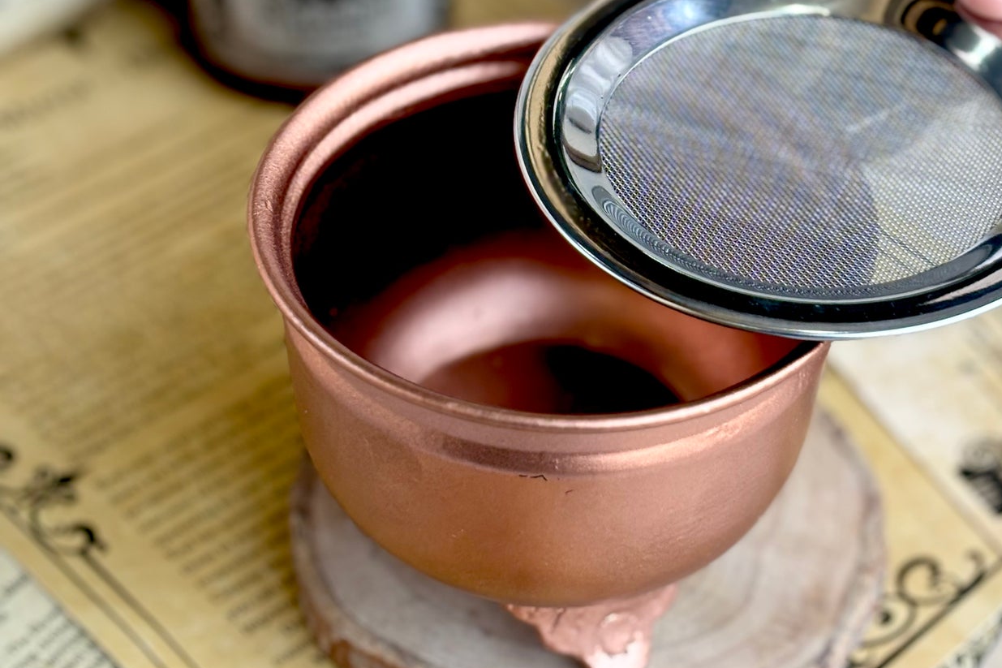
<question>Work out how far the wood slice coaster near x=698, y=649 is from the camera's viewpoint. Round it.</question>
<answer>41 centimeters or so.</answer>
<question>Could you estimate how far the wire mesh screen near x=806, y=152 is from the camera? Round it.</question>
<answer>40 centimeters from the camera.</answer>
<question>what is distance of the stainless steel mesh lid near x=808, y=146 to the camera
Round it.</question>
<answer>I'd estimate 40 centimeters.</answer>
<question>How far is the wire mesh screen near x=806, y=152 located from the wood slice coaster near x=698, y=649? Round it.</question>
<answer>I'd say 10 centimeters.</answer>
